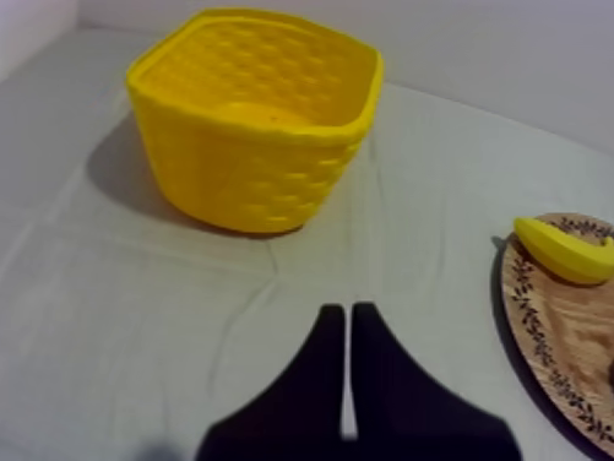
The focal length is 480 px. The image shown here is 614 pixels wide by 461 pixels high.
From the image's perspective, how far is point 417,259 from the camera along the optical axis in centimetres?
40.7

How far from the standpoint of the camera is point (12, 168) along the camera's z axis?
1.282ft

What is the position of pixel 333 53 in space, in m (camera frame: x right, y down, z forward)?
(0.026, -0.185, 0.471)

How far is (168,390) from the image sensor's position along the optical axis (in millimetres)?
277

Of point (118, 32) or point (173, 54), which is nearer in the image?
point (173, 54)

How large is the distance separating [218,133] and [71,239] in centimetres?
15.6

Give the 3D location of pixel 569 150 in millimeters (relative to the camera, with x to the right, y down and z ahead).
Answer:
(405, -127, 648)

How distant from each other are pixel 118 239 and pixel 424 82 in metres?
0.498

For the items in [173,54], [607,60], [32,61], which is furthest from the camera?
[607,60]

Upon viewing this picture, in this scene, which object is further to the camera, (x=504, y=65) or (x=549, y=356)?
(x=504, y=65)

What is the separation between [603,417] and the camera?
0.980 ft

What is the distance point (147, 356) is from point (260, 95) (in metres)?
0.331

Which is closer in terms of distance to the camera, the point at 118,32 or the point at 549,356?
the point at 549,356

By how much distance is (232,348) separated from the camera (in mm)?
309

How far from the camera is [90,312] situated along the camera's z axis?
306mm

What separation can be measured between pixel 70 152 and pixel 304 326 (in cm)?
28.8

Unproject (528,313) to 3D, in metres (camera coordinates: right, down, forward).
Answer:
(0.189, 0.071, 0.370)

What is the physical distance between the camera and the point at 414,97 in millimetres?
653

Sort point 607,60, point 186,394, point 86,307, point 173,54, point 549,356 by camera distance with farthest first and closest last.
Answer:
point 607,60 → point 173,54 → point 549,356 → point 86,307 → point 186,394

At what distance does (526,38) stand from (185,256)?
22.28 inches

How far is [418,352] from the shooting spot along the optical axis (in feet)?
1.097

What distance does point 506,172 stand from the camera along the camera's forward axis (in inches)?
21.84

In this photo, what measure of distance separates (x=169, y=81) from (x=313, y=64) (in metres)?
0.158
